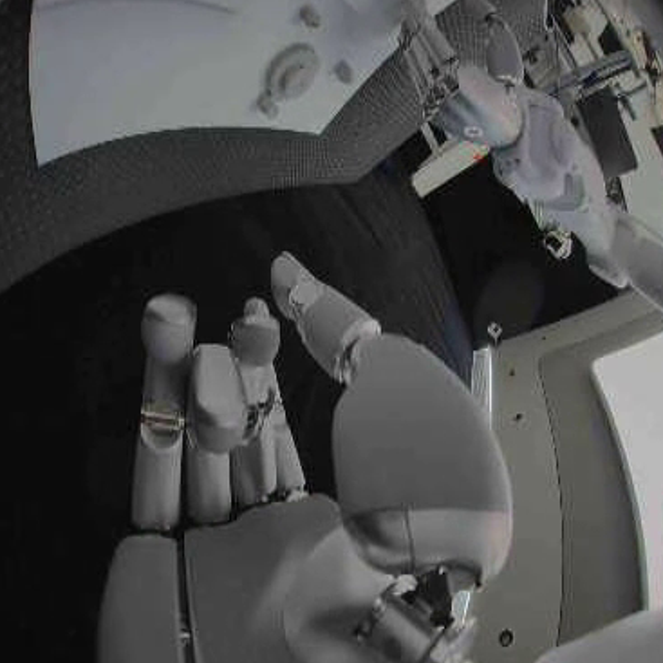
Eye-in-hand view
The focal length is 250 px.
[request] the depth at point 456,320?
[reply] 2.49 metres
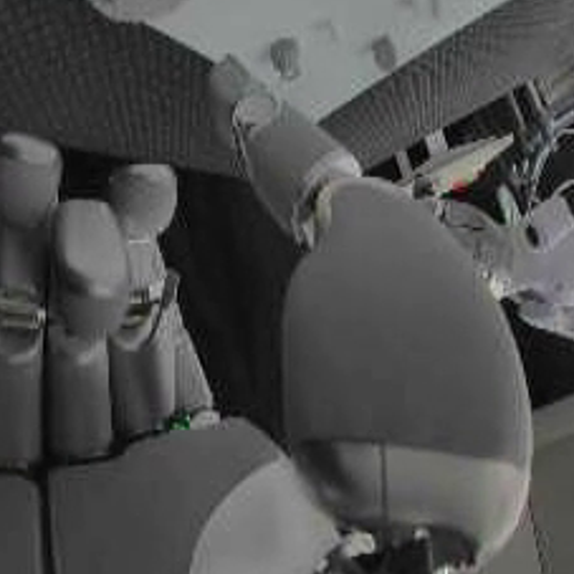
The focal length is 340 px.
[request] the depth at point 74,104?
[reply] 0.18 metres
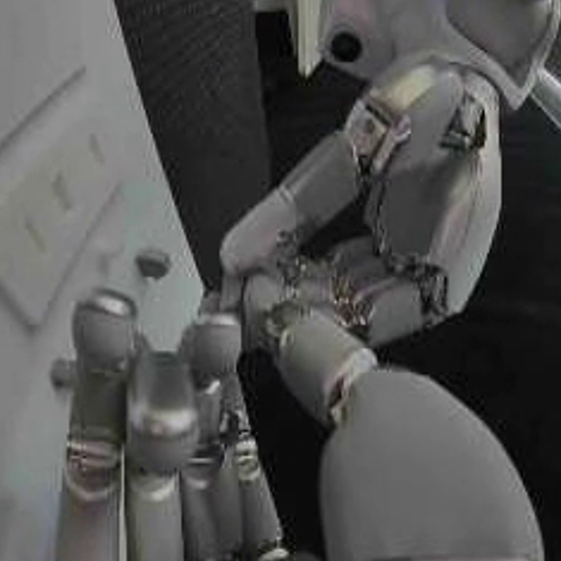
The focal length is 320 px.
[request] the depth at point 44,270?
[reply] 0.14 metres
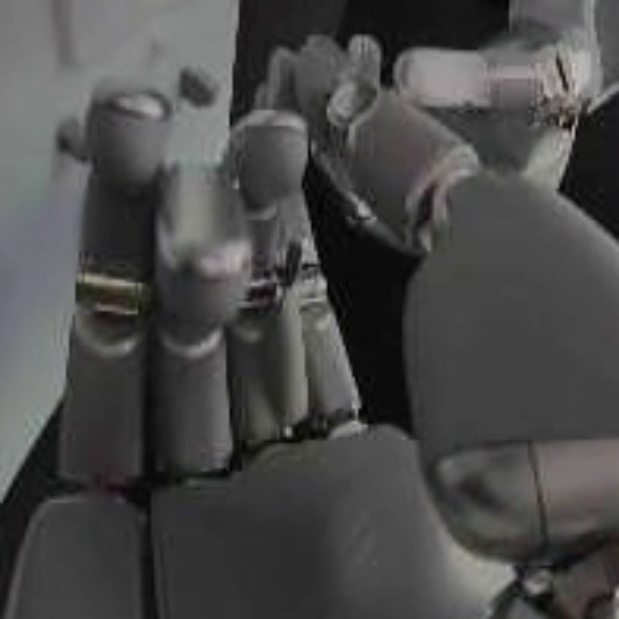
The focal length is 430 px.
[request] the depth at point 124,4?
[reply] 0.16 metres
